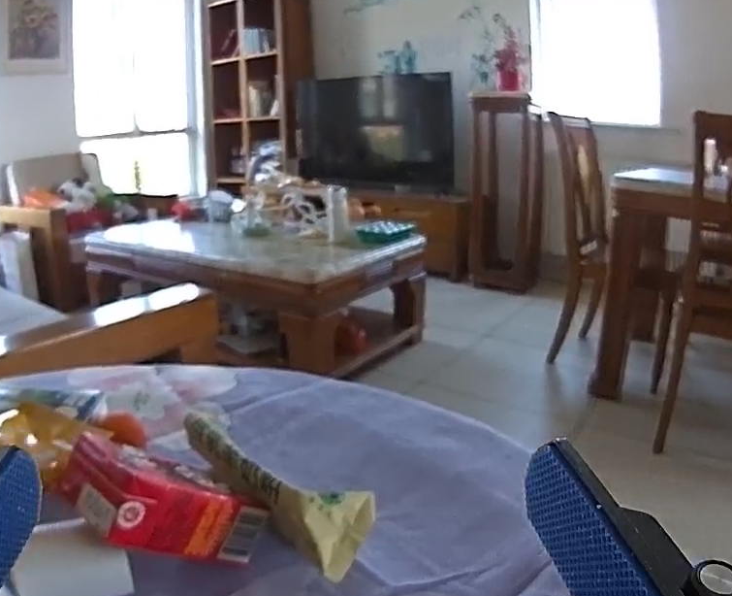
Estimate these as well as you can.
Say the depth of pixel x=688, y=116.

9.7 feet.

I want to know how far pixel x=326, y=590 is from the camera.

Roughly 0.7 feet.

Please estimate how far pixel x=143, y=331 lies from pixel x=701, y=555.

approx 4.5 feet

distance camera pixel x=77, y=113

Pixel x=77, y=113 sits about 11.3 feet away.

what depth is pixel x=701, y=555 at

Estimated at 3.9 feet.

